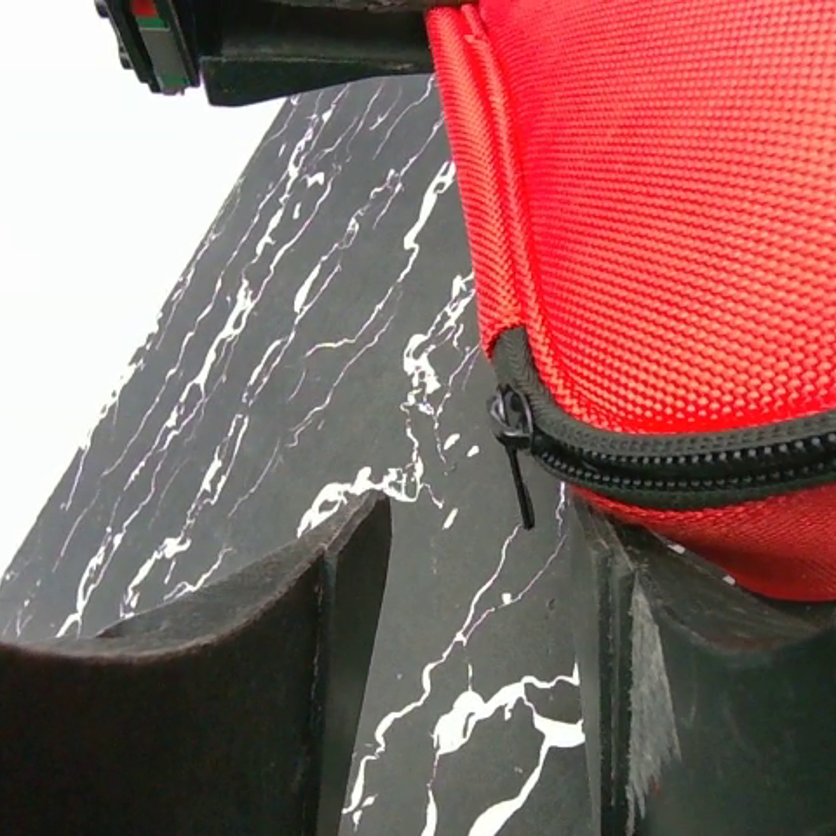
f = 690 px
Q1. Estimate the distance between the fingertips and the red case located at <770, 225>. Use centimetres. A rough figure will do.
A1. 8

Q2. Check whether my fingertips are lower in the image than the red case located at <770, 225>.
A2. yes

